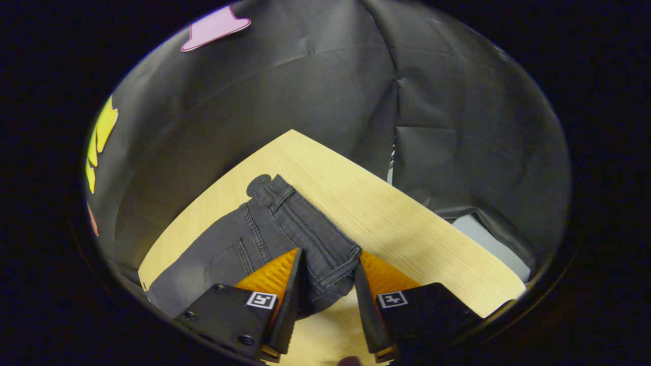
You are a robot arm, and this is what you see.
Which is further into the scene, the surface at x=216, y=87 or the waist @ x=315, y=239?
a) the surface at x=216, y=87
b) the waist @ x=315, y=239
a
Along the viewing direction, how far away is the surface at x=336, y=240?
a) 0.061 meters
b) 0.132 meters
b
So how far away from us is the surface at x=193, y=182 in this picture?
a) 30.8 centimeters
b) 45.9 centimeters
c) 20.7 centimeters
a
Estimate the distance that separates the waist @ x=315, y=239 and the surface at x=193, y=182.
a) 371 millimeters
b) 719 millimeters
a
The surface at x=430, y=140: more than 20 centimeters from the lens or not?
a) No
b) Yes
b
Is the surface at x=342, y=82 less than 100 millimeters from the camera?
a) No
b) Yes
a
